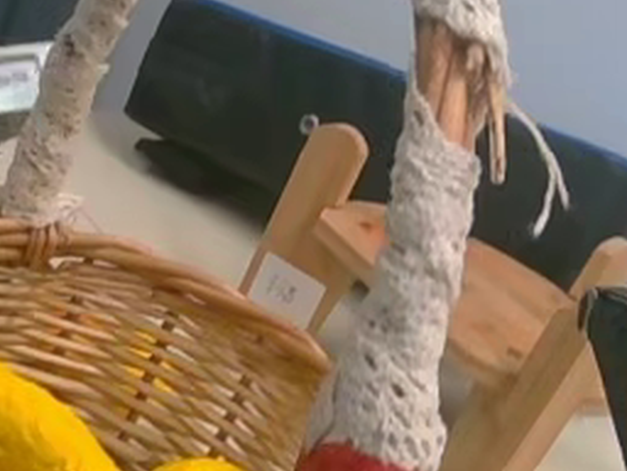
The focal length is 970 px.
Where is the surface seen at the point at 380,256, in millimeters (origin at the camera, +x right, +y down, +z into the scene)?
(11, 3, 165)

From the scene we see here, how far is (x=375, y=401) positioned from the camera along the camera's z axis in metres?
0.161

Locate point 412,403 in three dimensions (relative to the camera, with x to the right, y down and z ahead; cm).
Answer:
(1.6, 2.7, 16.0)

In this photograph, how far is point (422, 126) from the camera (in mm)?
166

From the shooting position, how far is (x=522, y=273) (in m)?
0.571

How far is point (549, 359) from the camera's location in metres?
0.408

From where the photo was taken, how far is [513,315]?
493mm

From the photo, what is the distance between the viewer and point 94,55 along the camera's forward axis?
28.7 centimetres

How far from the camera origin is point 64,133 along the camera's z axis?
0.297m

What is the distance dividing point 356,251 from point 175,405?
0.171 metres

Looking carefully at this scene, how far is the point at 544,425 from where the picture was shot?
40.5 centimetres

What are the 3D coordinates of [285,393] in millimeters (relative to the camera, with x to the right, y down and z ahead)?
(-10, 54, 332)

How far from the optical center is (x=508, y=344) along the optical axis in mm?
449
